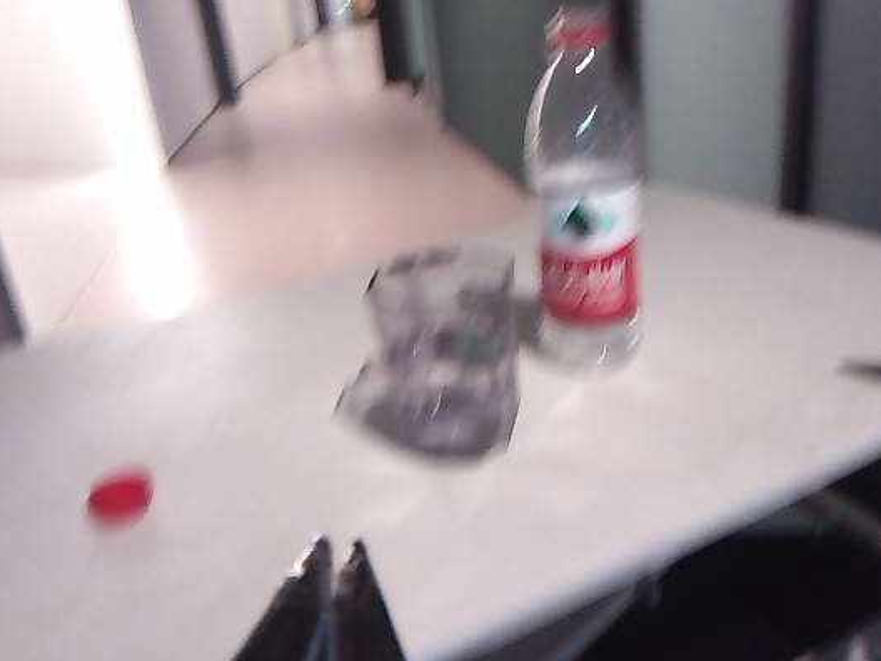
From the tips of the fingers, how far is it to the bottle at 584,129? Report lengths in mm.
382 millimeters.
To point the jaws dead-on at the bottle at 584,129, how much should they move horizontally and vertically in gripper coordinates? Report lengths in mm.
107 millimeters to the right, 65 millimeters down.
